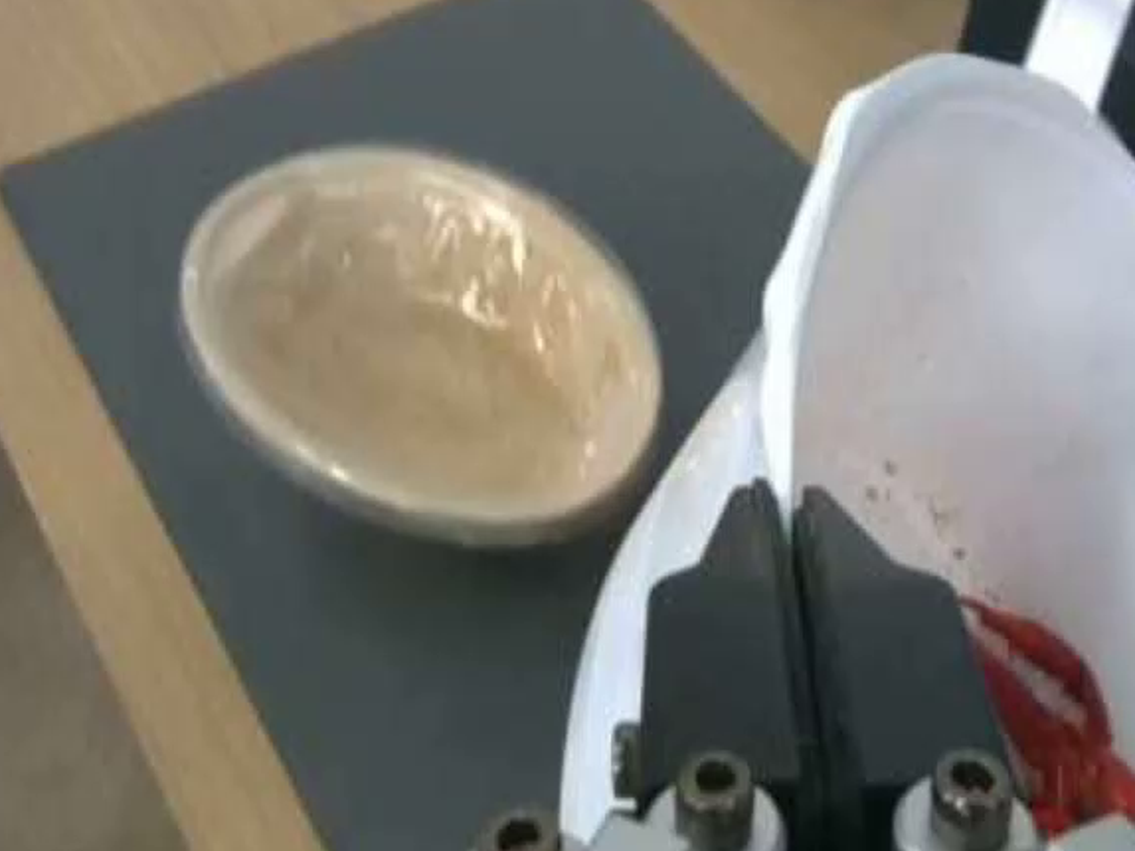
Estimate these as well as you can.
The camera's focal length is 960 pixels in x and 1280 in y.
**Does the width of the shallow beige dish @ (x=406, y=325) exceed 0.44m? Write 1 for yes and 0 for no.**
0

**camera to the shallow beige dish @ (x=406, y=325) distance pls
Roughly is fine.**
around 0.45m

